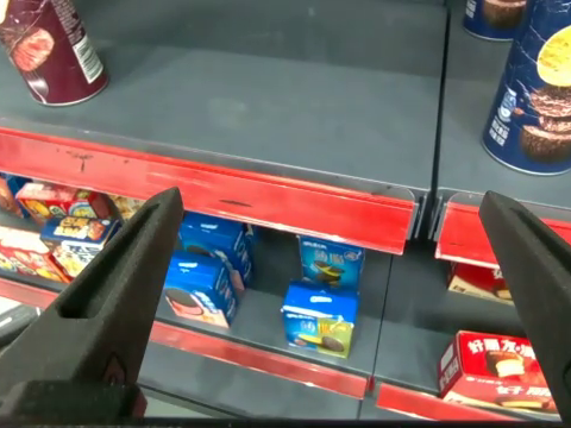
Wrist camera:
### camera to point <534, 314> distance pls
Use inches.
Approximately 3.6 in.

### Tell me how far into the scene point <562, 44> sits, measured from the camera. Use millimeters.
Approximately 203 mm.

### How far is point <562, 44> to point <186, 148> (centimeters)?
Approximately 25.2 cm.

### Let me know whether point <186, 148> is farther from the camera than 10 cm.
Yep.

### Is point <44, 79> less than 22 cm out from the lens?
Nope.

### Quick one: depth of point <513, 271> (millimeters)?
Approximately 102 mm.

